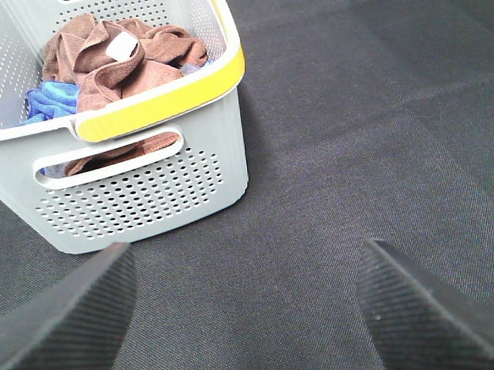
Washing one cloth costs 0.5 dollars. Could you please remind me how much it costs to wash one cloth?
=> 0.5 dollars
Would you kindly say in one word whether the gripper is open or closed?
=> Open
What is the current distance between the fingertips and the grey perforated basket located at (147, 192)? Answer in centimetres.
=> 26.4cm
The blue cloth located at (50, 101) — how far ahead of the fingertips along the approach axis? Answer in centimetres.
=> 37.5cm
State the lateral offset of the blue cloth located at (50, 101) with respect to the gripper tips. Answer in centimetres.
=> left by 23.6cm
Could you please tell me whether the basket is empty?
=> No, it holds cloths
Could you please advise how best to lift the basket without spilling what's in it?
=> Keep it level and upright
The spot located at (115, 58): offset from the fingertips, in the hand frame? Answer in centimetres.
=> left by 14.8cm / up by 3.3cm / forward by 36.9cm
